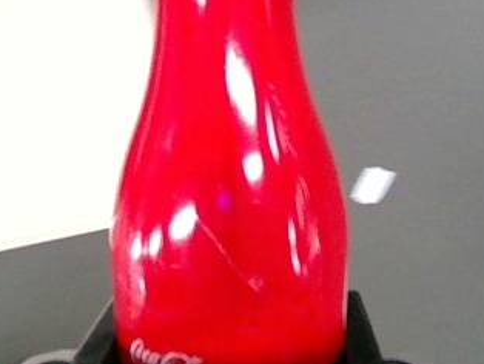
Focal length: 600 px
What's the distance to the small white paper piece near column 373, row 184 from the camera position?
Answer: 47.3 cm
